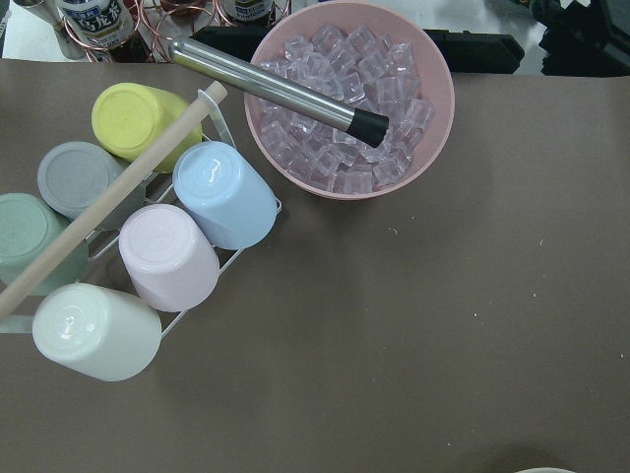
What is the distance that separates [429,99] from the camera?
0.471 metres

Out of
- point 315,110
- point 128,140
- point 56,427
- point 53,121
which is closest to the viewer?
point 128,140

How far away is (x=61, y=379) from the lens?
46.8 centimetres

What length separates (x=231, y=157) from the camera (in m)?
0.348

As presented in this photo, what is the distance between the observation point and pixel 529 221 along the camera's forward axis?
1.695 ft

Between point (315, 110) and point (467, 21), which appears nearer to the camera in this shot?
point (315, 110)

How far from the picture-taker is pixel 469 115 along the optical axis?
21.06 inches

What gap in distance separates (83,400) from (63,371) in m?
0.037

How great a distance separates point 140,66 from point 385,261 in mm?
361

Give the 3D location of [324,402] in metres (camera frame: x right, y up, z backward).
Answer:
(0.009, -0.169, -0.475)

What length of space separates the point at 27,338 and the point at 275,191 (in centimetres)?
30.0

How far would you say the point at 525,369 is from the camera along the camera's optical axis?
1.605ft

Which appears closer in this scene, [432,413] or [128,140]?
[128,140]

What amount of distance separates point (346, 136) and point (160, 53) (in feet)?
1.003

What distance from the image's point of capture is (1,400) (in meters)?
0.462

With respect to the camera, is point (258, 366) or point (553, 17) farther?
point (553, 17)

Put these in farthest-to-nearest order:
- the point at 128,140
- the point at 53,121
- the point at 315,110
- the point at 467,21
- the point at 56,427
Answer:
1. the point at 467,21
2. the point at 53,121
3. the point at 56,427
4. the point at 315,110
5. the point at 128,140

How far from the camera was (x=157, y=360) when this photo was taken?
47.5 cm

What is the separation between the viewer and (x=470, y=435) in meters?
0.476

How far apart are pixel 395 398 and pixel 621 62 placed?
0.479m

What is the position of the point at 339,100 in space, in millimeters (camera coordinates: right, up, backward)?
(24, 140, -461)

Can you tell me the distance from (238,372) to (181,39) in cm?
32.3

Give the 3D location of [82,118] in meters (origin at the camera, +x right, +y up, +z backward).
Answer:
(-0.264, 0.136, -0.517)
